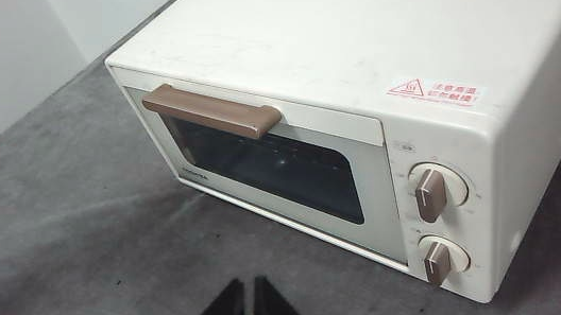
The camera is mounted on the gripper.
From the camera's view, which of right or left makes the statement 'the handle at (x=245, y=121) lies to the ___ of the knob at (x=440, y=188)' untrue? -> right
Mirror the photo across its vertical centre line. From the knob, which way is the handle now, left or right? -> right
